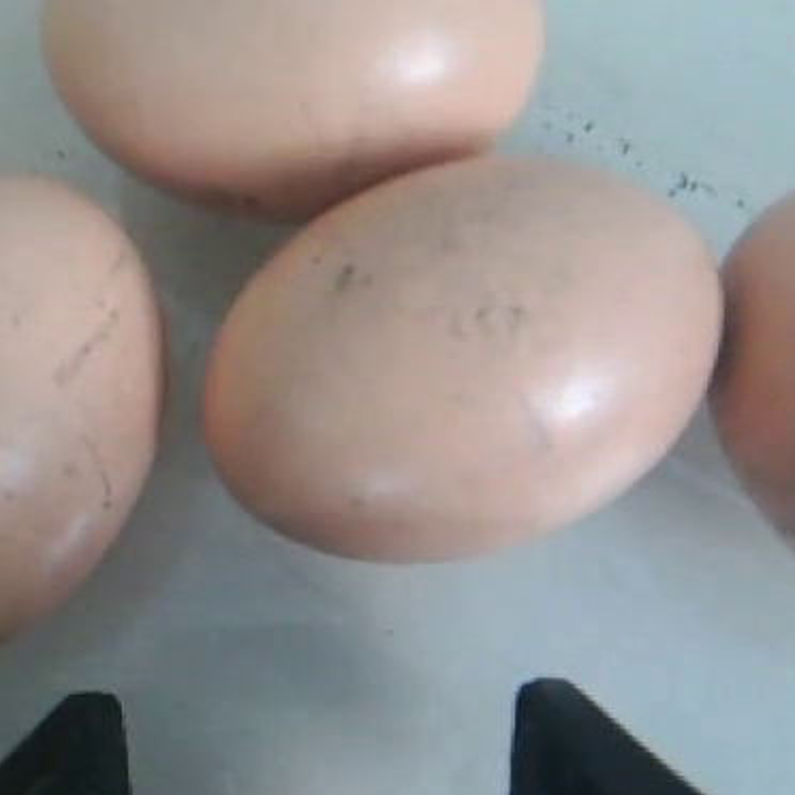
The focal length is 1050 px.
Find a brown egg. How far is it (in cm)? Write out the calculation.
Pixel: (466, 357)
Opposite edges: (211, 443), (716, 275)
Size in pixels = sqrt((716 - 211)^2 + (443 - 275)^2) = 532 px
True size: about 5.5 cm
Distance from the camera = focal length * true size / size in pixels = 1050 * 5.5 / 532 = 10.9 cm
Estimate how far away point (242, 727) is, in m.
0.137
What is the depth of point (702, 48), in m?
0.153
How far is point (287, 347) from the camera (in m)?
0.103
